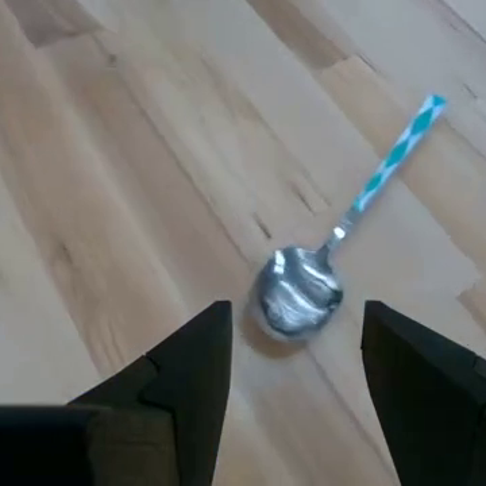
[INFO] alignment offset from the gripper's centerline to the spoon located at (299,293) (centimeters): 1 to the right and 3 down
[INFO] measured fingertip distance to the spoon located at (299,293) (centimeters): 7
